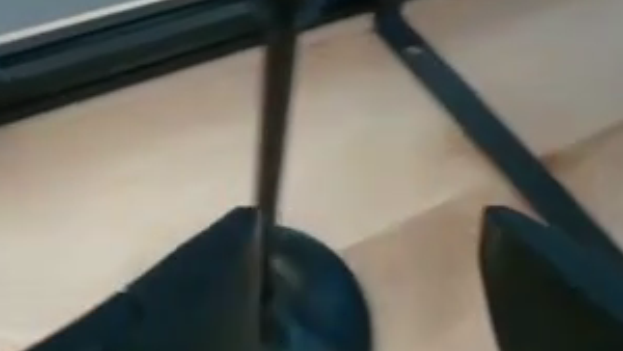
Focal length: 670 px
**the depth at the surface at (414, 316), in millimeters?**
223mm.

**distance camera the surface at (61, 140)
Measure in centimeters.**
24.5cm.

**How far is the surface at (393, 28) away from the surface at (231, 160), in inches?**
4.2in.

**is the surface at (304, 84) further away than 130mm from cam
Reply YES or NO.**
YES.

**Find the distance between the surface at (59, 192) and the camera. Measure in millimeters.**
233mm.

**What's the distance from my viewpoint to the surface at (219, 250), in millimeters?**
89mm.

